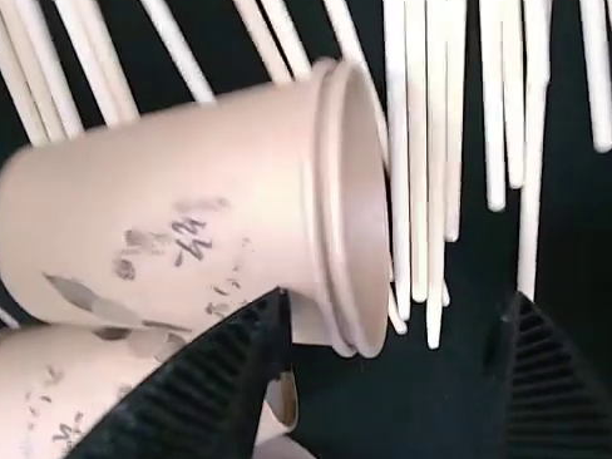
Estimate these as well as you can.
Question: Depth of the point at <195, 183> from the viewer in centimetres?
Answer: 14.7

Question: Depth of the point at <596, 270> from the viewer in centimetres?
Answer: 19.6

Question: Depth of the point at <438, 312> from the viewer in centimetres?
Answer: 20.8

